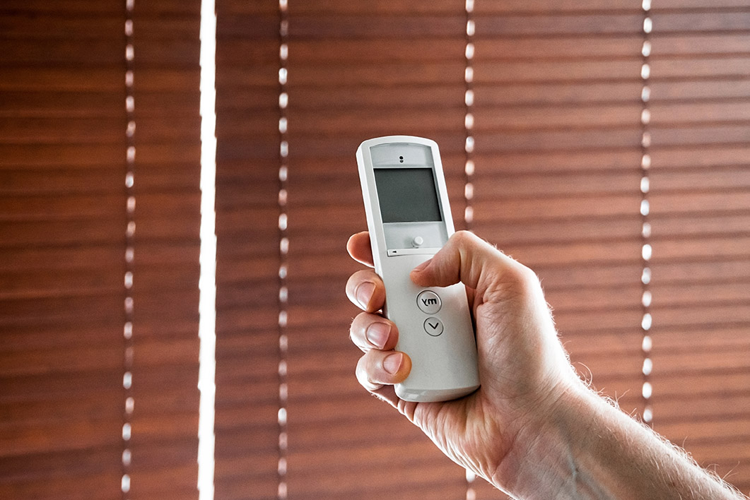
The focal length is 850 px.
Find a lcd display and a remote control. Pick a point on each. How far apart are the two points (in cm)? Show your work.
Lcd display: pixel (407, 195), depth ≈ 49.0 cm
Remote control: pixel (408, 246), depth ≈ 47.9 cm
Gap in the image plane ≈ 3.0 cm
Depth gap = 49.0 - 47.9 = 1.1 cm
Total distance = √(gap in the image plane² + depth gap²) = √(3.0² + 1.1²) = 3.2 cm
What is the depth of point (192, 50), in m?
0.609
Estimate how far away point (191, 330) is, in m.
0.613
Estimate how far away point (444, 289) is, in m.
0.469
